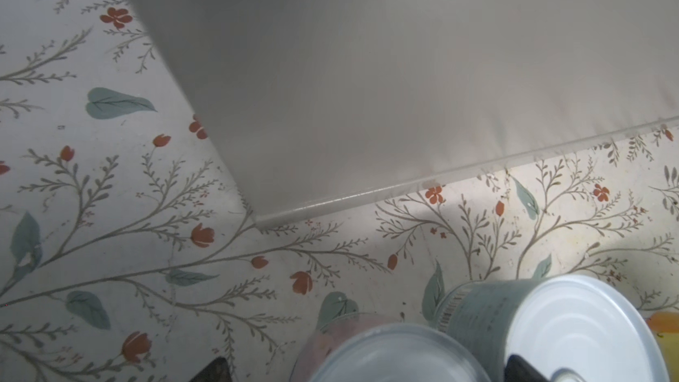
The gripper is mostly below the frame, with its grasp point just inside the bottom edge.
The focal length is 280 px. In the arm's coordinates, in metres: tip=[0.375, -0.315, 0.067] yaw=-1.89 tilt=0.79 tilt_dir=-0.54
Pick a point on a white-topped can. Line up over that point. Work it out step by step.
White-topped can: at (564, 321)
Where the gripper would land: (341, 351)
Offset right in the image ~ 0.077 m
Offset up in the image ~ 0.015 m
Image right, in the arm's axes = (cos(yaw), sin(yaw)) = (cos(-1.89), sin(-1.89)) = (-0.314, -0.949)
Image up, in the arm's axes = (-sin(yaw), cos(yaw)) = (0.949, -0.314)
Move = offset right * image right + offset up * image up = 0.077 * (-0.314, -0.949) + 0.015 * (0.949, -0.314) = (-0.010, -0.078) m
Target = tip + move = (0.375, -0.315) + (-0.010, -0.078) = (0.365, -0.393) m
Distance to move = sqrt((-0.010)**2 + (-0.078)**2) = 0.079 m
Lined up already (within 0.02 m)? 0.079 >= 0.02, so no
